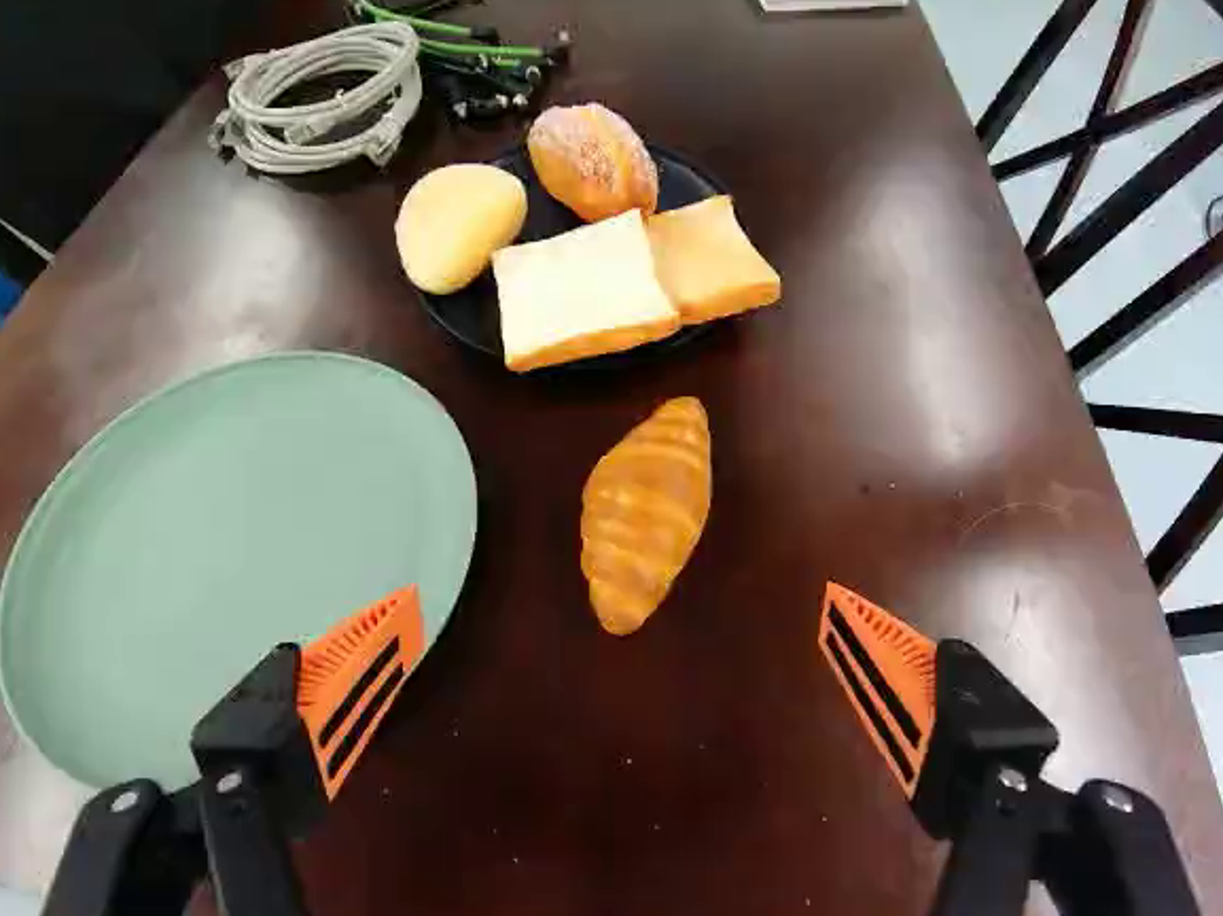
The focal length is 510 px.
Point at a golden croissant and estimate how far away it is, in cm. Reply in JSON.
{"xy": [647, 495], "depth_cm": 25.8}
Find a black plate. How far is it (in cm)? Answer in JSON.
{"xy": [467, 314], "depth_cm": 36.0}
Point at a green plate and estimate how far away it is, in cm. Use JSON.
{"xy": [280, 490], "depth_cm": 30.4}
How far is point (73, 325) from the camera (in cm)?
37.0
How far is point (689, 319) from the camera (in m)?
0.339
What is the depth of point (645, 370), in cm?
35.1
